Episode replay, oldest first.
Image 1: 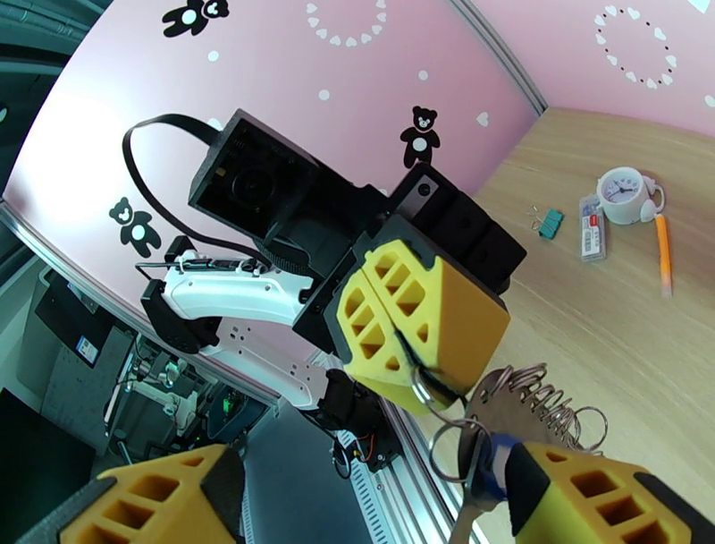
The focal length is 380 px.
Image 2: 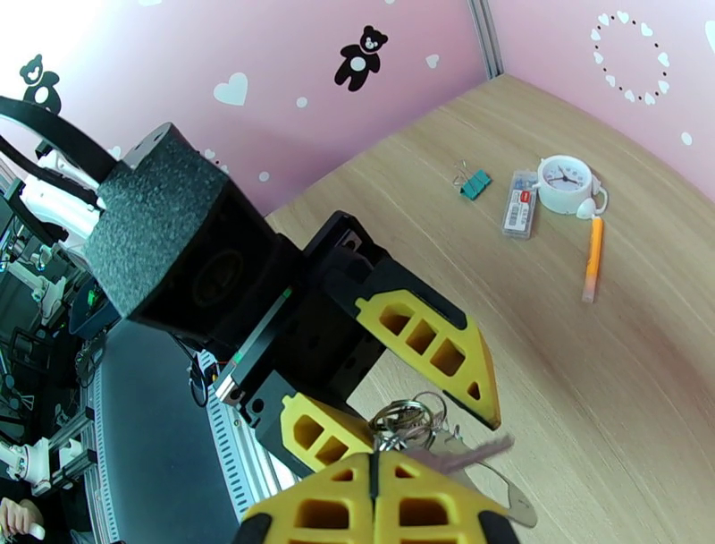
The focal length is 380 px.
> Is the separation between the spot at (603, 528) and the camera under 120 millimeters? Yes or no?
No
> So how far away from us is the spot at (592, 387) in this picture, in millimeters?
Roughly 354 millimeters.
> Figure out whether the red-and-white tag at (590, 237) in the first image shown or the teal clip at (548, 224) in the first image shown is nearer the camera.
The red-and-white tag sits closer.
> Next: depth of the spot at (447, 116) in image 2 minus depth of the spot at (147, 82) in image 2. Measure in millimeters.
202 millimeters behind.
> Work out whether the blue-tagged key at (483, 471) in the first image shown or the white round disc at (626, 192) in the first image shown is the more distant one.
That would be the white round disc.
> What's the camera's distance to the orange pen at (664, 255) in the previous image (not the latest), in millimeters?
Around 377 millimeters.
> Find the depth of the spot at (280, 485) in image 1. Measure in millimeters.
709 millimeters from the camera.
